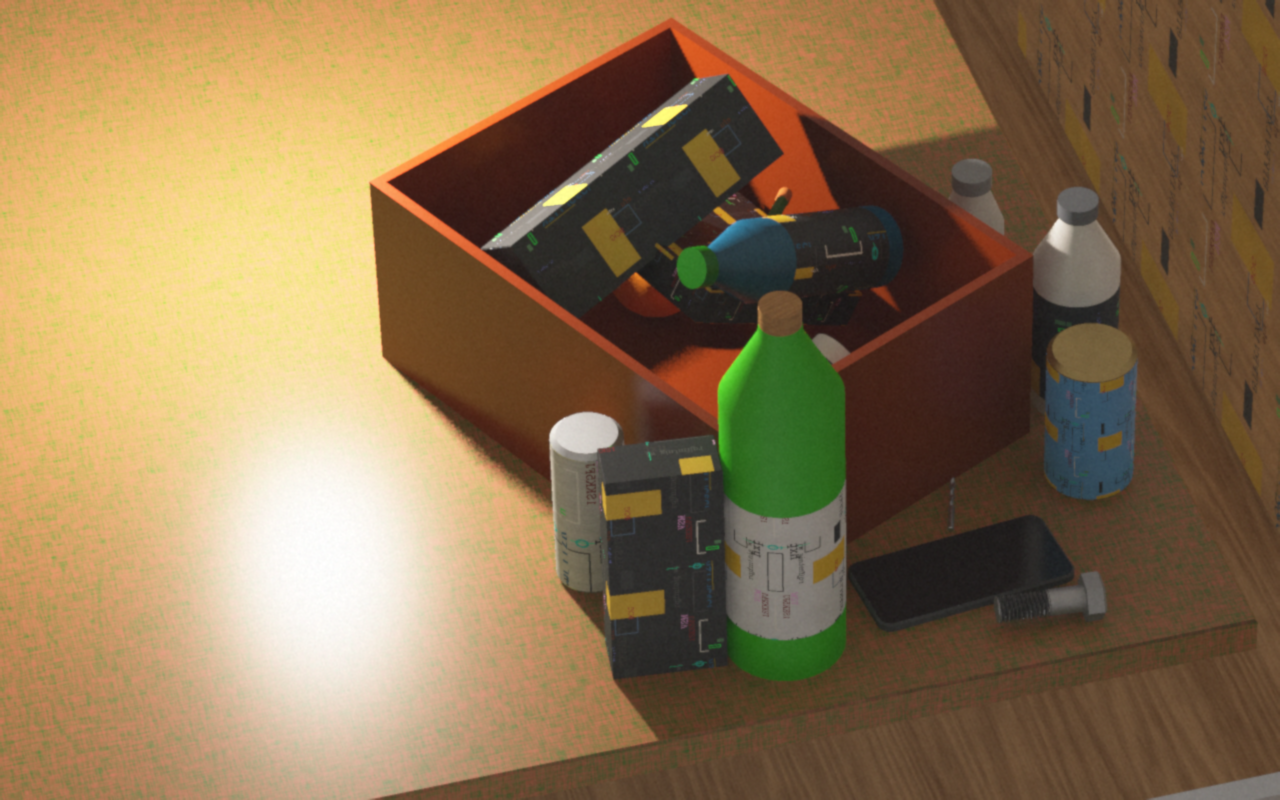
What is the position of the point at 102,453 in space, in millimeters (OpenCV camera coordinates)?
(-403, 40, 4265)

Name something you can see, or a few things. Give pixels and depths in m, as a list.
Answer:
- box (663, 556): 3.990 m
- can (1090, 411): 4.132 m

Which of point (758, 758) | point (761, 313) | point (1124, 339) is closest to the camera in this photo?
point (761, 313)

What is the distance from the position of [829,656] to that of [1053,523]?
0.742 feet

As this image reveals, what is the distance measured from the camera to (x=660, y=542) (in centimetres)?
398.1

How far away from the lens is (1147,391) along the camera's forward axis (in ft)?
18.637

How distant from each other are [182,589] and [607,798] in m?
1.175

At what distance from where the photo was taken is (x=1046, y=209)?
19.383 feet

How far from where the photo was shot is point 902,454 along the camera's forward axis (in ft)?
13.631

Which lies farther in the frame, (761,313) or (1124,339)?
(1124,339)

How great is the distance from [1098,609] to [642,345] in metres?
0.462

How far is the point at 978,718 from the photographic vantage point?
5.326 meters

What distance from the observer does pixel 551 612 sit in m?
4.116

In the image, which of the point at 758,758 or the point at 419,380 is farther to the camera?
the point at 758,758

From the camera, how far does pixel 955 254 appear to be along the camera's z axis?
13.802 feet

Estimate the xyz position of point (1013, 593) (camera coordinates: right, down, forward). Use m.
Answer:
(0.270, 0.140, 4.108)

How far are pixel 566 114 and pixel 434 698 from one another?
1.722 ft

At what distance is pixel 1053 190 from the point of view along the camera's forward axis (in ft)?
19.462
